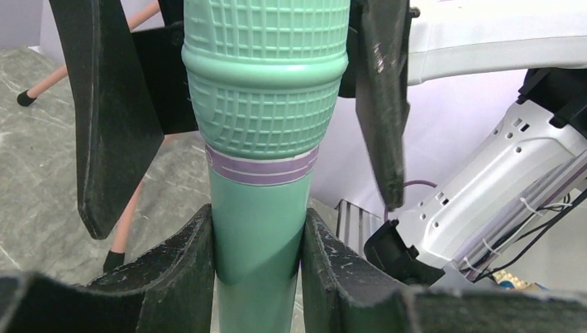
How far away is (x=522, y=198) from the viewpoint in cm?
67.6

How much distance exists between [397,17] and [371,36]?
0.037ft

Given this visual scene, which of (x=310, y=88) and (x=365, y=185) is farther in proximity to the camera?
(x=365, y=185)

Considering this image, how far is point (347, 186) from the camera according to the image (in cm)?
75.2

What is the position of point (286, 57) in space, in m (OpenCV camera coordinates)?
(-0.002, -0.026, 0.084)

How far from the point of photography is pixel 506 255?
28.60 inches

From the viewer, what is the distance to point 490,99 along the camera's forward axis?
0.634m

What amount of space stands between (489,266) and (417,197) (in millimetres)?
194

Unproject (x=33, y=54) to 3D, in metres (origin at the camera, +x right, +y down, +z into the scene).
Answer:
(-0.503, -0.217, 0.665)

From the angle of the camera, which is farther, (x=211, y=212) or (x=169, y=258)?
(x=211, y=212)

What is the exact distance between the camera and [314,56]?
0.087 m

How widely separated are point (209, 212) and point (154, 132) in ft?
0.174

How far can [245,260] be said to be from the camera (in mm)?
120

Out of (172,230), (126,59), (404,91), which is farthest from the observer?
(172,230)

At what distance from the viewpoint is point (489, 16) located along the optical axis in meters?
0.263

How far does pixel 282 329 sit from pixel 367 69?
106 mm

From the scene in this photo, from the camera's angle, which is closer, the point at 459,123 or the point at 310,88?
the point at 310,88

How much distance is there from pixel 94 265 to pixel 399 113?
390 millimetres

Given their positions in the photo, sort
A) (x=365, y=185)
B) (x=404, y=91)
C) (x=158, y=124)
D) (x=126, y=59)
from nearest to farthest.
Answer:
(x=404, y=91) < (x=126, y=59) < (x=158, y=124) < (x=365, y=185)

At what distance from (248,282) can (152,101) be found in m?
0.098

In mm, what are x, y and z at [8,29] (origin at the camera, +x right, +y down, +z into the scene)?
(-524, -252, 631)

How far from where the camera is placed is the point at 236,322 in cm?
13.8

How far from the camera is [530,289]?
0.742 m
